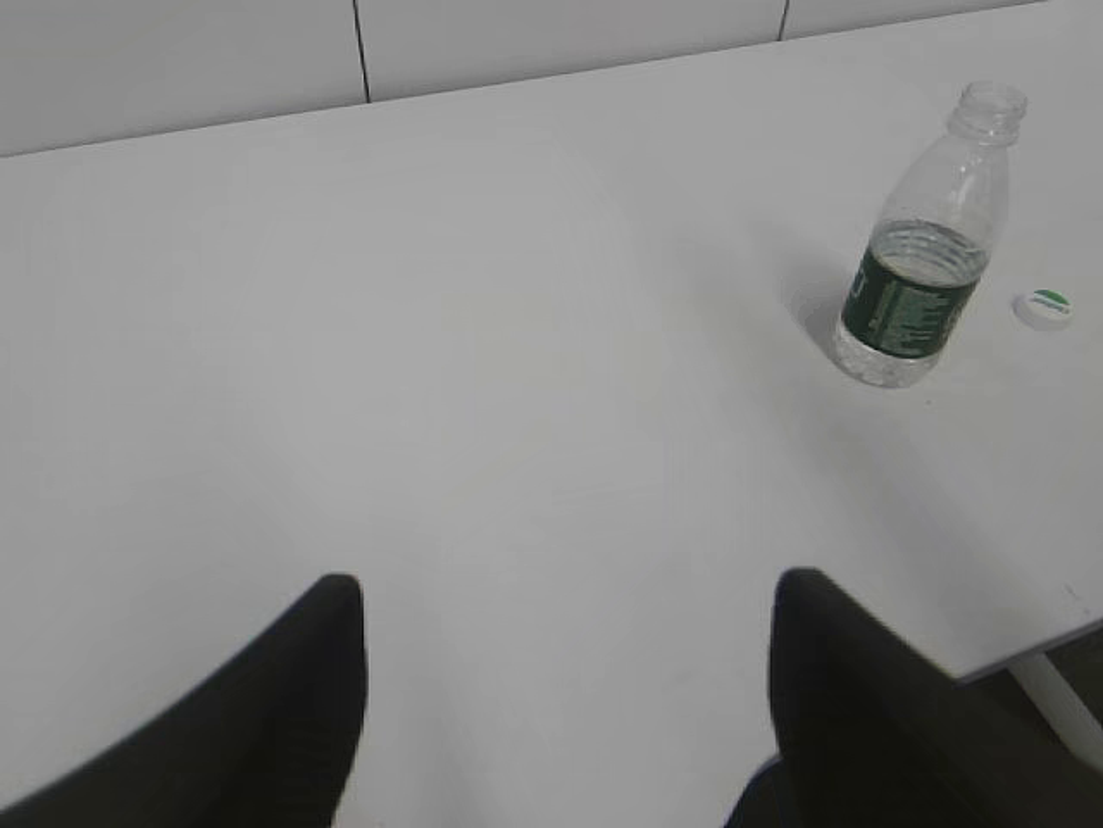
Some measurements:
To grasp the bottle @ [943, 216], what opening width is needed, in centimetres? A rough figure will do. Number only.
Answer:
6
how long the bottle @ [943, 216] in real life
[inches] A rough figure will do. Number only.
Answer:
7
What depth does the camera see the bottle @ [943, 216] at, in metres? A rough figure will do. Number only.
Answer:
0.42
